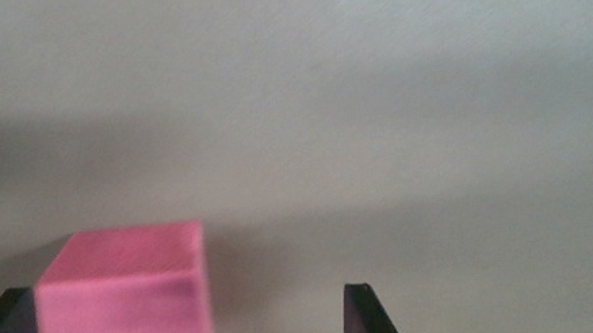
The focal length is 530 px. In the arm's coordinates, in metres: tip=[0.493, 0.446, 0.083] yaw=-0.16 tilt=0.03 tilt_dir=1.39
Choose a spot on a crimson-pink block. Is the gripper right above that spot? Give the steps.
Crimson-pink block: at (129, 314)
Going straight down, the gripper lands at: (196, 256)
Gap right in the picture ~ -0.024 m
Gap up in the picture ~ -0.017 m
Picture right, in the arm's axes = (cos(yaw), sin(yaw)) = (cos(-0.16), sin(-0.16)) = (0.987, -0.159)
Picture up, in the arm's axes = (-sin(yaw), cos(yaw)) = (0.159, 0.987)
Move = gap right * picture right + gap up * picture up = -0.024 * (0.987, -0.159) + (-0.017) * (0.159, 0.987) = (-0.026, -0.013) m
Goal = tip + move = (0.493, 0.446) + (-0.026, -0.013) = (0.467, 0.433) m
Distance to move = sqrt((-0.026)**2 + (-0.013)**2) = 0.029 m
Lined up (within 0.02 m)? 0.029 >= 0.02, so no
